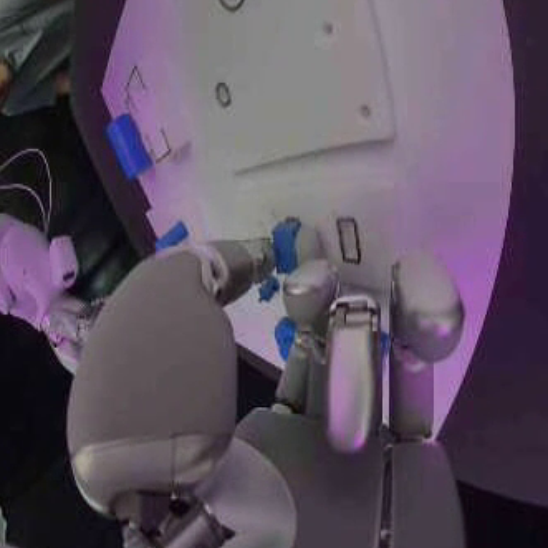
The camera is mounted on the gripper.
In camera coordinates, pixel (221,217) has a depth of 19 centimetres.
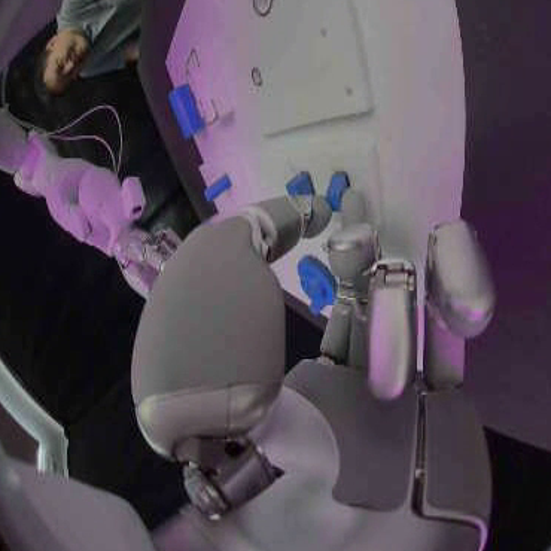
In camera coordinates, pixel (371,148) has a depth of 10 centimetres.
